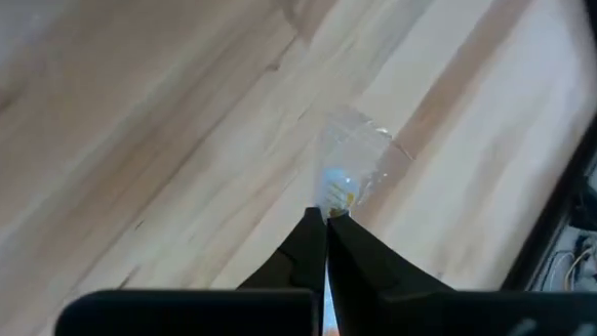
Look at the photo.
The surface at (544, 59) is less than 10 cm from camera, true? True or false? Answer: False.
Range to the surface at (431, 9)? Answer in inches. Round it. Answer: 9 in.
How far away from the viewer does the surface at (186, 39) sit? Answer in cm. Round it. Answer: 15 cm.
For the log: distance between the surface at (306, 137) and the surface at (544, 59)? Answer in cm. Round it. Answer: 28 cm.
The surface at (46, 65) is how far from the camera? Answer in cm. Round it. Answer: 13 cm.
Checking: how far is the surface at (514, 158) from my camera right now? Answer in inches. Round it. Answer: 13 in.
